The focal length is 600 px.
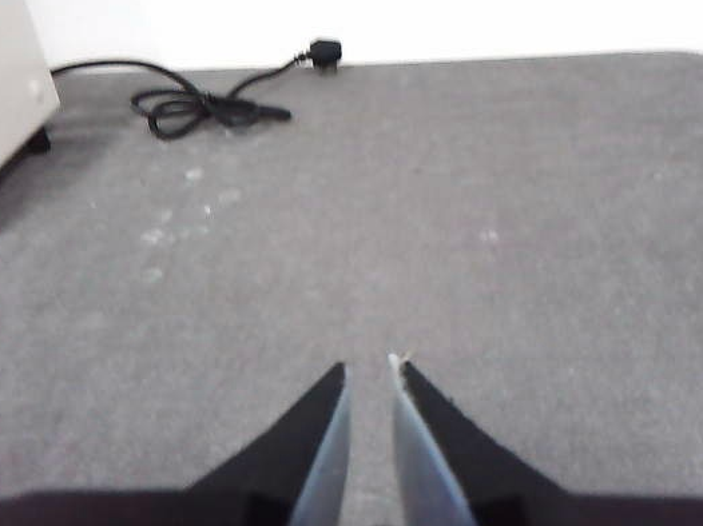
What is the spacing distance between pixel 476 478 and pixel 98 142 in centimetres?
56.5

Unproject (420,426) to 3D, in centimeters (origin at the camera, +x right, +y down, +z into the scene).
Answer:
(1.1, 2.6, 9.6)

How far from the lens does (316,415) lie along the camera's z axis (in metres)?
0.100

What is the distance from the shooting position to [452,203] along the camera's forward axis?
44.9cm

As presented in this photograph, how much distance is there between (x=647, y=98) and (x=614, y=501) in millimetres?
634

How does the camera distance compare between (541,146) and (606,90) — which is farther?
(606,90)

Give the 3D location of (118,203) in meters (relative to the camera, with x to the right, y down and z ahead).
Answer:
(-0.178, -0.046, 0.470)

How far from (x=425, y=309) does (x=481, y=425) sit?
87mm

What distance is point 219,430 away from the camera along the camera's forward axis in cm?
28.8

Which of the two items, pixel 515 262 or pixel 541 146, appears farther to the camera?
pixel 541 146

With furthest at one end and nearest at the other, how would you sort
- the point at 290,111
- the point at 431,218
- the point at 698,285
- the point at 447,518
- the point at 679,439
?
the point at 290,111
the point at 431,218
the point at 698,285
the point at 679,439
the point at 447,518

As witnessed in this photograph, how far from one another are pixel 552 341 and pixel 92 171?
398 millimetres

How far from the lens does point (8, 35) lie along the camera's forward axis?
0.479m

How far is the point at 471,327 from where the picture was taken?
1.106 ft

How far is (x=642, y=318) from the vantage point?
335 mm

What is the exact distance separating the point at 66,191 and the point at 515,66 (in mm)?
497

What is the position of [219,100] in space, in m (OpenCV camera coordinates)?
(-0.125, -0.154, 0.577)

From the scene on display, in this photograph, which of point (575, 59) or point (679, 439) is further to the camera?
point (575, 59)

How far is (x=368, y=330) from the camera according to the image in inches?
13.37

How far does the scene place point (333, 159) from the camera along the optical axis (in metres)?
0.519

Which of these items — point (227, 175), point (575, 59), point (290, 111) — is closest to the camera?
point (227, 175)

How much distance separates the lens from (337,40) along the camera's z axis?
0.678 m
